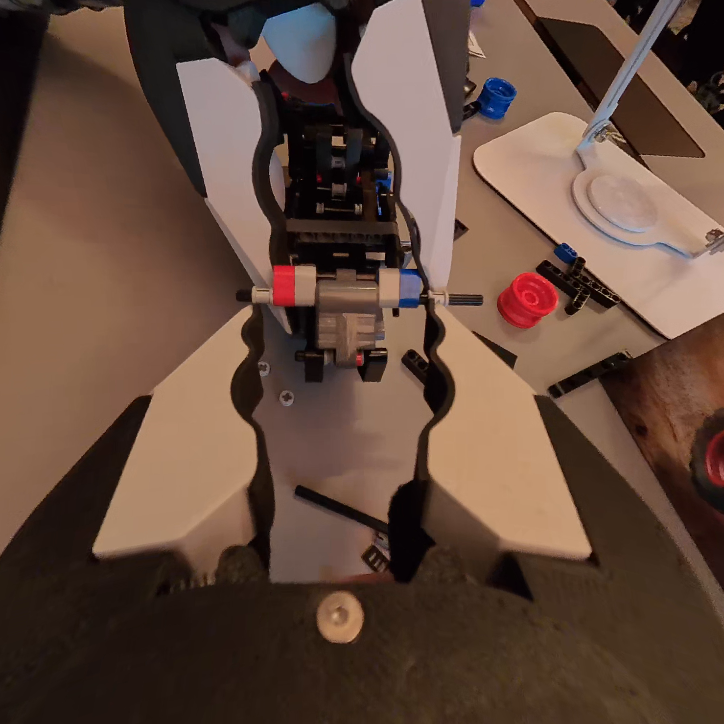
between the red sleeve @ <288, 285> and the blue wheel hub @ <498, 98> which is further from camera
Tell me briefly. The blue wheel hub is deeper.
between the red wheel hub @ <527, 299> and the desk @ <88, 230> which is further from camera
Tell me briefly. The red wheel hub is deeper.
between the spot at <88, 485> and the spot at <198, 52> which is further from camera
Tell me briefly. The spot at <198, 52> is deeper.
